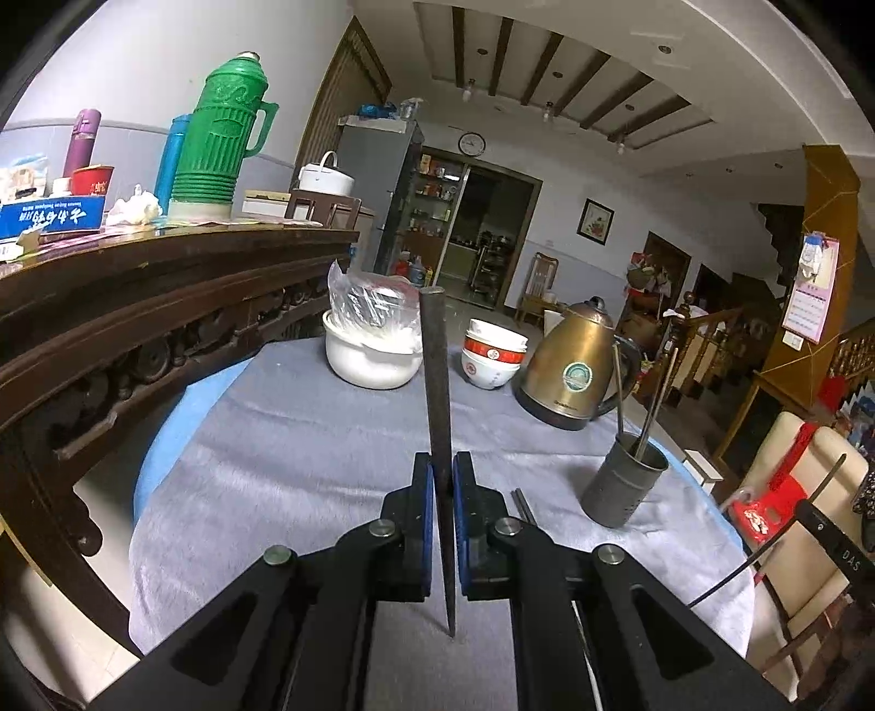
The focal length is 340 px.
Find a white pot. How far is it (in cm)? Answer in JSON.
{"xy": [362, 366], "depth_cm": 48.1}
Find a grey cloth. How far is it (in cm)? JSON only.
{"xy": [296, 458], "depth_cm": 32.8}
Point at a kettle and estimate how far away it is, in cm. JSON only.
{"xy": [563, 383], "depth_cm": 54.5}
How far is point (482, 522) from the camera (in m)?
0.08
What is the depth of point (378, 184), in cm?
250.2
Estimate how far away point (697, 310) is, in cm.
253.3
